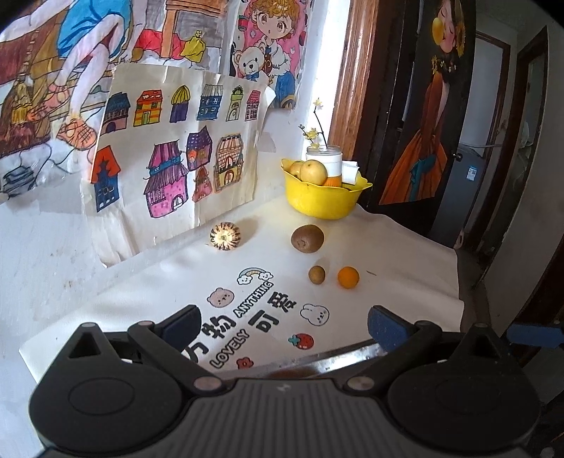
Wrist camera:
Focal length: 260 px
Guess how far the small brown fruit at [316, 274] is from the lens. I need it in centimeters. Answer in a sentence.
The small brown fruit at [316, 274] sits about 40.6 cm away.

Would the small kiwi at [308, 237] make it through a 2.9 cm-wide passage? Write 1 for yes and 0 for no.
0

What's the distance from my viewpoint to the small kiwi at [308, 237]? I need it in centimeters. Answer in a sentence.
The small kiwi at [308, 237] sits about 45.8 cm away.

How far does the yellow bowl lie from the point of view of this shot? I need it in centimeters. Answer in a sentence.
I'd estimate 55.0 cm.

